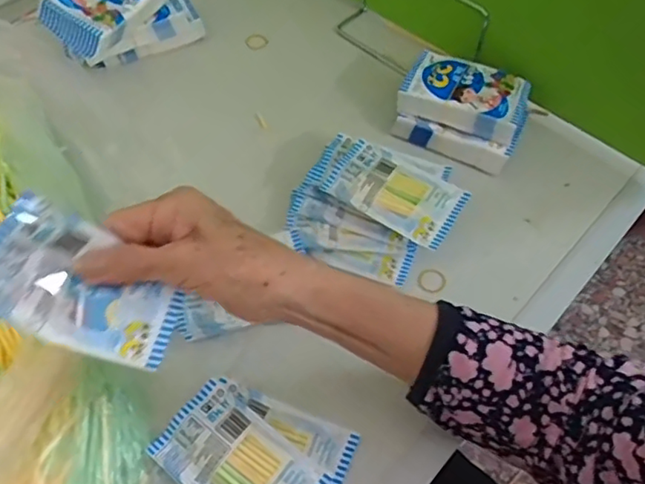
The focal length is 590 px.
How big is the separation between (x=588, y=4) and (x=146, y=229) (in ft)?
1.057

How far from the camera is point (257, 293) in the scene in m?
0.325

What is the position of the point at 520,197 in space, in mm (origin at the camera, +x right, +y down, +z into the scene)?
(172, -38, 508)

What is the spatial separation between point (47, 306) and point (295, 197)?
0.228 meters

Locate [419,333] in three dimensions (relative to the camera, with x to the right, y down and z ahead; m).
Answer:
(0.057, 0.053, 0.343)

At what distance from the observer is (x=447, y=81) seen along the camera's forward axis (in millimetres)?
515

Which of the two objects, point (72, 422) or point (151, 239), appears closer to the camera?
point (151, 239)

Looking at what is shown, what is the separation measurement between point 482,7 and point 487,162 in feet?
0.453

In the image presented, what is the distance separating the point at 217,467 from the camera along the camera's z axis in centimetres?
37.9

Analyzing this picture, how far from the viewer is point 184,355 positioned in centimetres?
43.4

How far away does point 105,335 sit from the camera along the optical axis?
12.56 inches

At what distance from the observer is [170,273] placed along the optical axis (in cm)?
32.0

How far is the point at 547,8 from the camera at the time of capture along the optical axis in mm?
439

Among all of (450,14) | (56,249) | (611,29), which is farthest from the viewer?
(450,14)

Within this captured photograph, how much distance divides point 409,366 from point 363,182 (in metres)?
0.174

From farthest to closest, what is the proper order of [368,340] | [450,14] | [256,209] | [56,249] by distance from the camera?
1. [450,14]
2. [256,209]
3. [368,340]
4. [56,249]

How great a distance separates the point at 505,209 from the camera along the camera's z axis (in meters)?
0.499

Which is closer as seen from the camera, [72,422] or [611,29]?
[72,422]

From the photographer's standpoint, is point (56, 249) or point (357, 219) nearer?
point (56, 249)

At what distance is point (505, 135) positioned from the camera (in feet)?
1.635

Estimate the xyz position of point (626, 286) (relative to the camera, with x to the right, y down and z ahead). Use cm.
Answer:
(54.1, 8.0, 104.0)

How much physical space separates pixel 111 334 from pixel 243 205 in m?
0.201

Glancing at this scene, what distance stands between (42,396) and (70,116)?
261 mm
